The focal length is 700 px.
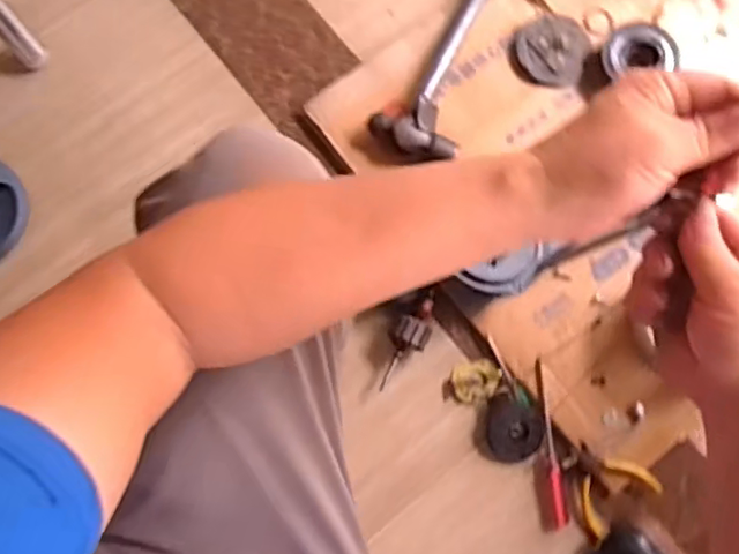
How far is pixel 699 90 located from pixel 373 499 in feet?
2.063

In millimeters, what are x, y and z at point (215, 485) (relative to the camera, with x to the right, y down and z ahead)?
(-101, 137, 461)

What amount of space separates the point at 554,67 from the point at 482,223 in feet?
2.096

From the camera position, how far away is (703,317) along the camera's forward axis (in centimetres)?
38.3

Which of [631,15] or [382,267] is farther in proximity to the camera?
[631,15]

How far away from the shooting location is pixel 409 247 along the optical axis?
372mm

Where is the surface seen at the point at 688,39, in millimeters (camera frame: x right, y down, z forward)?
(443, -330, 977)

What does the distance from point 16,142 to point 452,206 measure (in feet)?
2.566

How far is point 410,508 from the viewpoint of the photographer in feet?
2.769

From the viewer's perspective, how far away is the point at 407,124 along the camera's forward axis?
2.947 feet

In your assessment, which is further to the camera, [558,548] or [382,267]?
[558,548]

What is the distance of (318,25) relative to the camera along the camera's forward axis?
38.92 inches

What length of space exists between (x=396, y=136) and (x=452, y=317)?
242 millimetres

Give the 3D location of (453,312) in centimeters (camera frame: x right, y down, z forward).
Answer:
(10.6, 4.4, 88.7)

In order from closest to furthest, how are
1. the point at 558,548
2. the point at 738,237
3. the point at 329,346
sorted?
the point at 738,237 < the point at 329,346 < the point at 558,548

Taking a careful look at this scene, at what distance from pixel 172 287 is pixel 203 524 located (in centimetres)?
19.9

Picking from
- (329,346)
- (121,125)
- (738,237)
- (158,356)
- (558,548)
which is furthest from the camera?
(121,125)

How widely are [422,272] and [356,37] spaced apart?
68.1 cm

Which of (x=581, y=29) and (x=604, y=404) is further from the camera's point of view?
(x=581, y=29)

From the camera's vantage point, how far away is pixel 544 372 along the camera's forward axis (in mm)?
868

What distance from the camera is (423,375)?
881 millimetres

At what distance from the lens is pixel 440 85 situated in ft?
3.106

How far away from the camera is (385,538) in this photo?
32.82 inches
